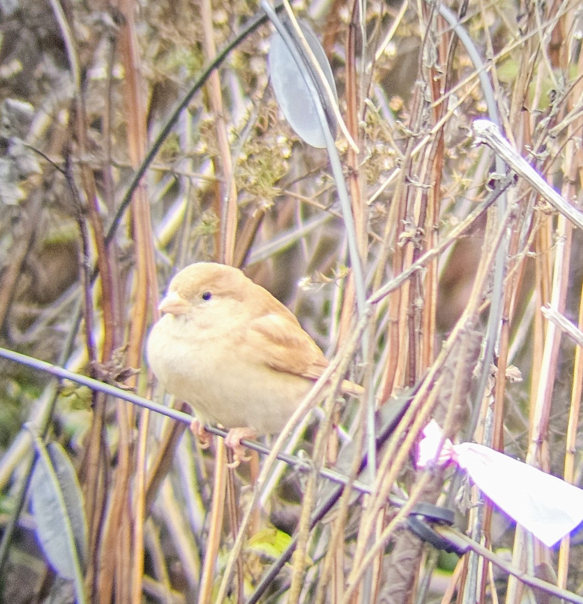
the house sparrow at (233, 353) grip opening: 0.064 m.
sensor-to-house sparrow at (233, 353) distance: 0.478 m.
